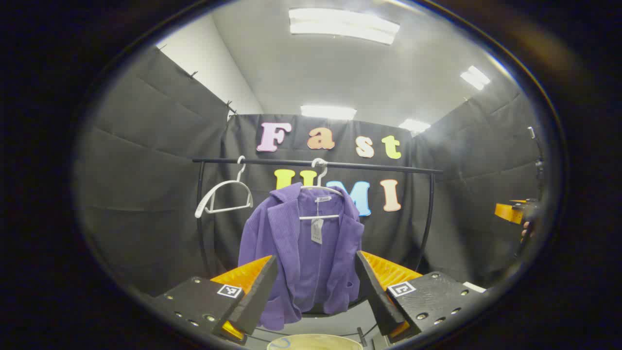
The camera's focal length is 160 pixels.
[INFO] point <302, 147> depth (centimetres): 140
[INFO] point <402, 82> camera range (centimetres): 208
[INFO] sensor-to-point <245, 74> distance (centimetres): 223
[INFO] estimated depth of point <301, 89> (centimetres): 286
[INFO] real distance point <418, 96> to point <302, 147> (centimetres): 309
